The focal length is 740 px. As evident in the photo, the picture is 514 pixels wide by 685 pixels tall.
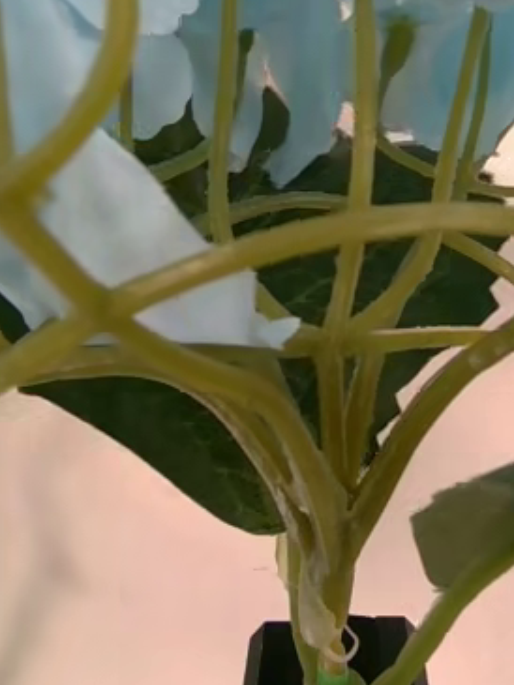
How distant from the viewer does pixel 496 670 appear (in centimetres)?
18.7

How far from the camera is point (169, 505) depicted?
213 millimetres

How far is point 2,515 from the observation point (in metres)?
0.231

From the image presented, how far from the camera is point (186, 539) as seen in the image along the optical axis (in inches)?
8.34

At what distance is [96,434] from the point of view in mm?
218

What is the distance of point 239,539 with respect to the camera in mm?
207

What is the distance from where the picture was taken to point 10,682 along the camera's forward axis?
0.774 ft

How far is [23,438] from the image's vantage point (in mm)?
227

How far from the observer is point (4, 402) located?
228mm
